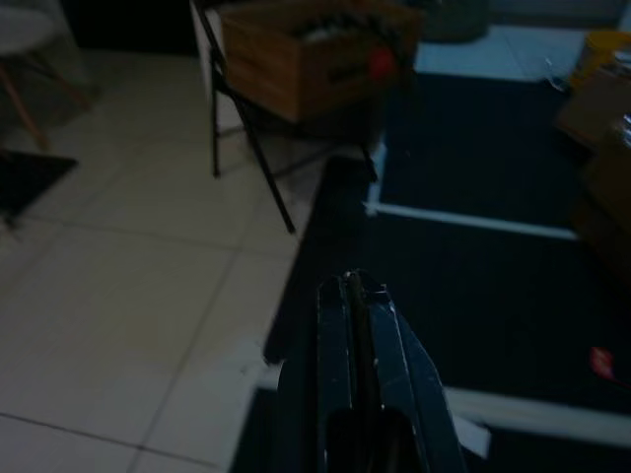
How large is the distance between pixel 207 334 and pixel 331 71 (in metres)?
0.705

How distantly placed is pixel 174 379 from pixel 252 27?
835mm

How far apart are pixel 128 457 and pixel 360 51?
102.4cm

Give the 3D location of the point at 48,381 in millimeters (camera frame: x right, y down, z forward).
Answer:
(-618, 338, 925)

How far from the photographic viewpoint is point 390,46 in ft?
2.989

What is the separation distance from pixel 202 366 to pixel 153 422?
15.2cm

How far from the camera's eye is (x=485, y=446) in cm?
77.0

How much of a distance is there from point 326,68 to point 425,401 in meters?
0.952

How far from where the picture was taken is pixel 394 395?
0.214ft

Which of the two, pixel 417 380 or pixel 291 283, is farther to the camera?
pixel 291 283

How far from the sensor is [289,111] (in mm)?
957

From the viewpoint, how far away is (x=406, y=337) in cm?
7.4

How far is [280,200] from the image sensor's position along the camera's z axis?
1.187 meters

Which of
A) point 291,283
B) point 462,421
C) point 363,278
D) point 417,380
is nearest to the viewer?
point 417,380

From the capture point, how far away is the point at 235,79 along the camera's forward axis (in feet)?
3.519

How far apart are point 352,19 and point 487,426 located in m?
0.921

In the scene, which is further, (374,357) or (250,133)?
(250,133)

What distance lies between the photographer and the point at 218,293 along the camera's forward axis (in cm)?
110.2

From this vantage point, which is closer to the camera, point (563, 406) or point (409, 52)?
point (563, 406)

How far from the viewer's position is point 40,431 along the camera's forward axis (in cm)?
85.6

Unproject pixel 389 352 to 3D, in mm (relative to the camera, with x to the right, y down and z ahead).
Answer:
(13, 21, 71)

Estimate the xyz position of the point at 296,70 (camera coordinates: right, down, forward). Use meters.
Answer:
(-0.048, -0.360, 0.884)

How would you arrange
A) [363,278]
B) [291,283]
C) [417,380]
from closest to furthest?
[417,380]
[363,278]
[291,283]
